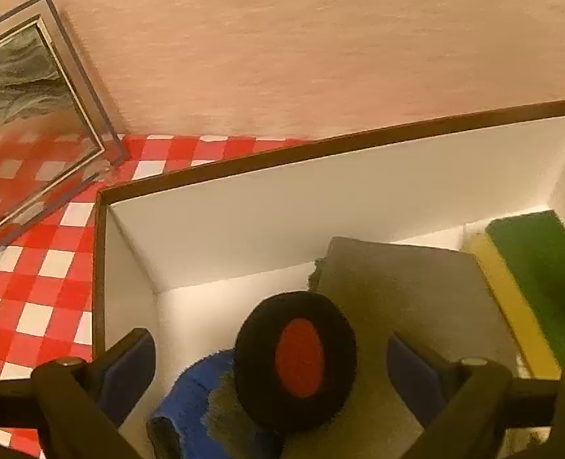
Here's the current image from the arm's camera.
[INFO] less depth (the surface at 23,388 vs the surface at 321,300): surface at 23,388
[INFO] the surface at 234,41 to the surface at 107,182 straight line (centimetres): 17.4
[INFO] camera range to the surface at 415,33 (centimetres): 36.1
[INFO] camera-to-surface at 101,282 distance (centimetres): 23.9
[INFO] further back: the surface at 234,41 or the surface at 150,440: surface at 234,41
[INFO] the surface at 107,182 z-depth (centimetres): 43.8
[INFO] 3D distance between the surface at 321,300 and the surface at 415,33 (centimetres): 22.8
